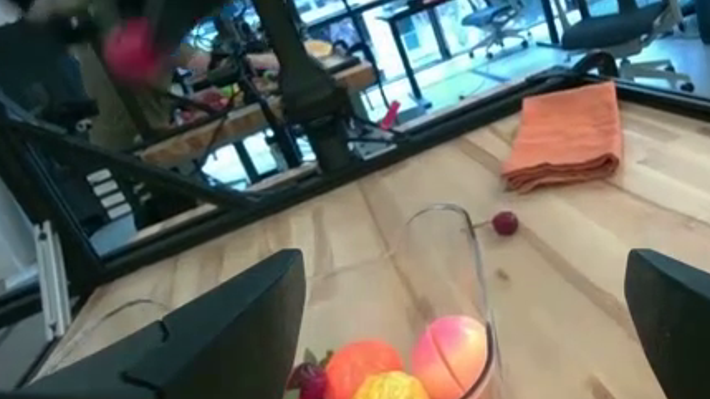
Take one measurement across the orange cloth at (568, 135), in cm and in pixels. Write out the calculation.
Actual size ≈ 12.3 cm
Edges: (512, 144), (621, 127)
Apparent size = √((621 - 512)² + (144 - 127)²) = 110 px
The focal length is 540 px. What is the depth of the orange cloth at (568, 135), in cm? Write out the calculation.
Depth = focal length · actual size / apparent size = 540 · 12.3 / 110 = 60.4 cm
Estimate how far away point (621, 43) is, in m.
2.60
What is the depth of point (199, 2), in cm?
26.7
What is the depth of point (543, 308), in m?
0.38
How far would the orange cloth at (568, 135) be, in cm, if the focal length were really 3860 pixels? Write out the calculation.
Depth = focal length · actual size / apparent size = 3860 · 12.3 / 110 = 431.6 cm
